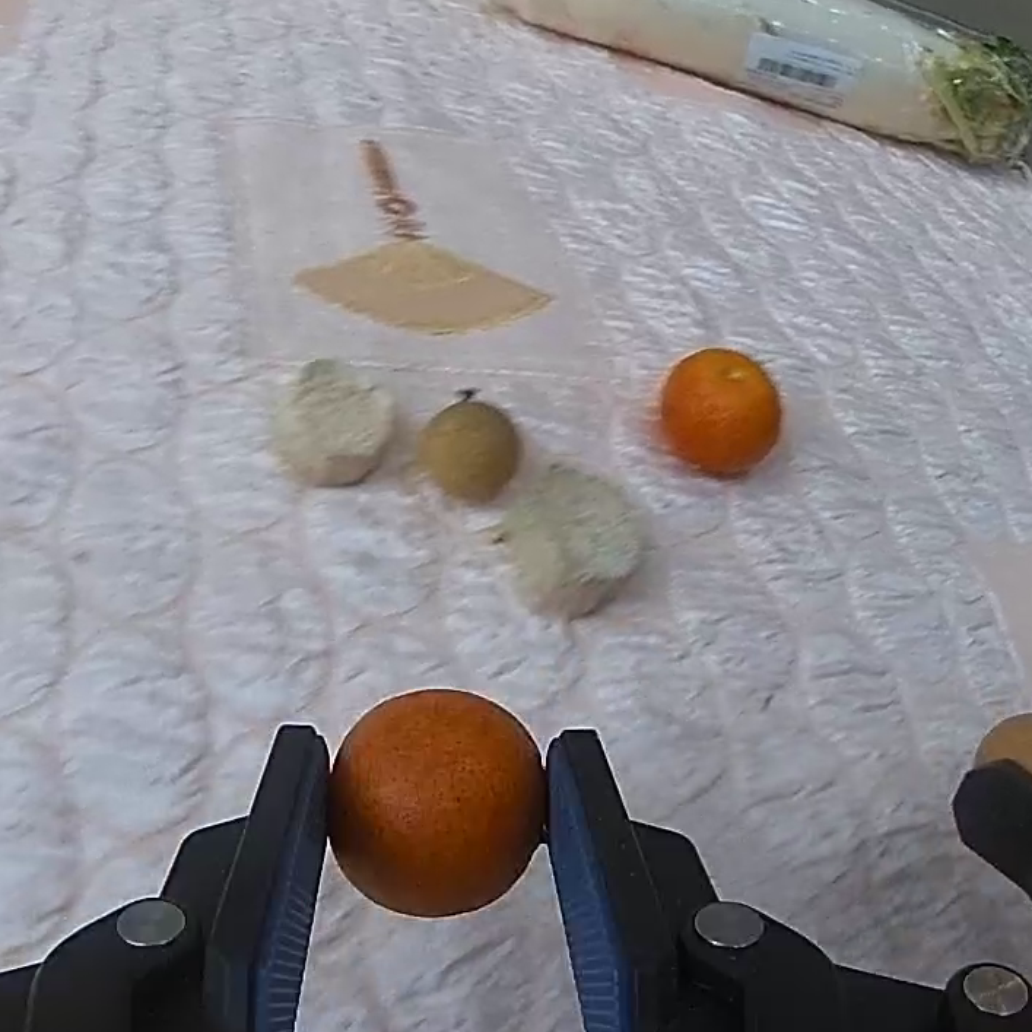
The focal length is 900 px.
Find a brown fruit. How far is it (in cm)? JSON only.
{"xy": [440, 787], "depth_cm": 11.2}
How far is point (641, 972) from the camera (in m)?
0.075
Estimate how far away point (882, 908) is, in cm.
17.4
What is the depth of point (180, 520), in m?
0.201
